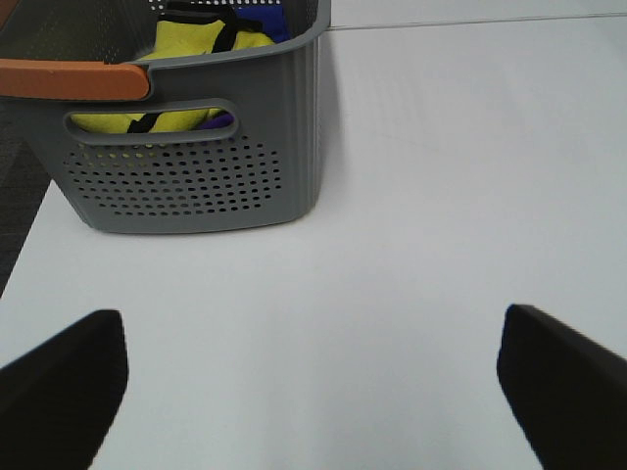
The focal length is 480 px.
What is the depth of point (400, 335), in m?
0.350
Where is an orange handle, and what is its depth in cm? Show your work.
Pixel: (69, 80)
Endpoints: (73, 100), (74, 61)
Apparent size = √((74 - 73)² + (100 - 61)²) = 39 px
True size ≈ 2.2 cm
Depth = focal length × true size / apparent size = 480 × 2.2 / 39 = 27.1 cm
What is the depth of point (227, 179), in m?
0.361
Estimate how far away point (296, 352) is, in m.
0.346
